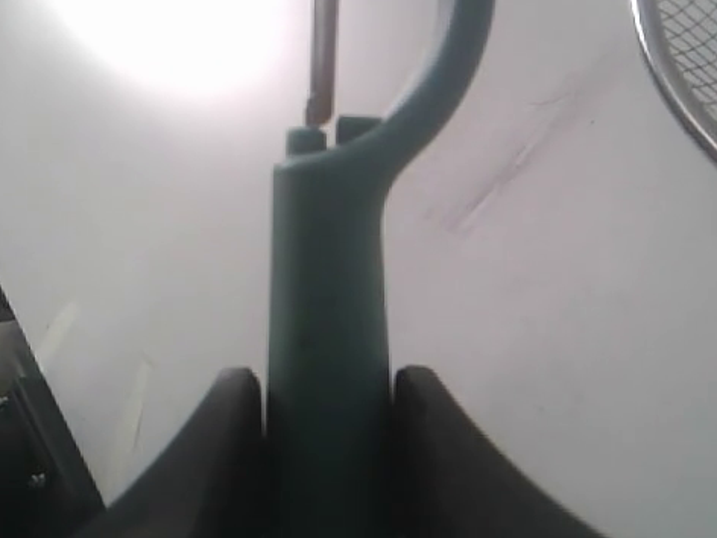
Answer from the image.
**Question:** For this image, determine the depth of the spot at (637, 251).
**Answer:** About 25 cm

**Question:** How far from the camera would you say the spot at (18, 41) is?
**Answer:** About 65 cm

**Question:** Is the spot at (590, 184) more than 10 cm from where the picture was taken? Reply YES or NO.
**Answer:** YES

